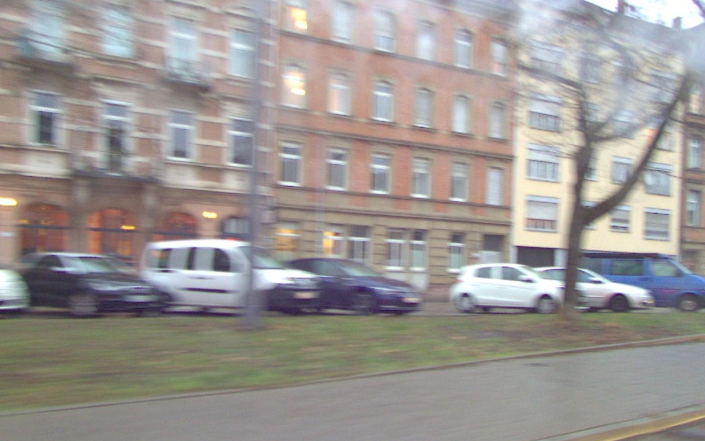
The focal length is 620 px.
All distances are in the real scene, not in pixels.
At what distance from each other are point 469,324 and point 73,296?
8.53m

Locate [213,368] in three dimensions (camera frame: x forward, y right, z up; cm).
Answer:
(754, -173, -176)

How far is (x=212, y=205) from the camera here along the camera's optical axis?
26.3m

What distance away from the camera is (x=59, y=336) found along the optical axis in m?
9.17

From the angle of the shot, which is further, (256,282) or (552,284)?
(552,284)

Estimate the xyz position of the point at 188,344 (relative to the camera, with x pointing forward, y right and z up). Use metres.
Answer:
(9.06, -2.45, -1.78)

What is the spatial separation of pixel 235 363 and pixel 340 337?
2.76 m

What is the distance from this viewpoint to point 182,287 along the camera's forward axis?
1460cm

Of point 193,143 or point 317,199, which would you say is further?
point 317,199

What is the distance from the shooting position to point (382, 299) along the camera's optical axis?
1430 cm

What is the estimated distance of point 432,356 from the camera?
9.47 meters

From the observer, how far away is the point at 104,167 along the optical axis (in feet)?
79.3

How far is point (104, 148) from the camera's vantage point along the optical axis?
24088mm

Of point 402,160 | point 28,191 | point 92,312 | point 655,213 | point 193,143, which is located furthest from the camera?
point 655,213

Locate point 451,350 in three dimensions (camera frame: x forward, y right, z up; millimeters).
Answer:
(10034, 1604, -2030)

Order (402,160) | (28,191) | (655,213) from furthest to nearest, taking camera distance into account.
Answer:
(655,213)
(402,160)
(28,191)

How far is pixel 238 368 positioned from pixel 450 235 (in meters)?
25.1

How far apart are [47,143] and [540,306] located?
61.2ft

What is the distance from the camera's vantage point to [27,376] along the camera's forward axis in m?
6.58

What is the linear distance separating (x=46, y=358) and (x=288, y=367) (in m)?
3.09

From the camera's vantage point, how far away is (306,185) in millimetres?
28370

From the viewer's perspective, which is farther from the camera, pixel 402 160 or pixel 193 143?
pixel 402 160

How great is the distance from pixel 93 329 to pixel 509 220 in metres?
26.9
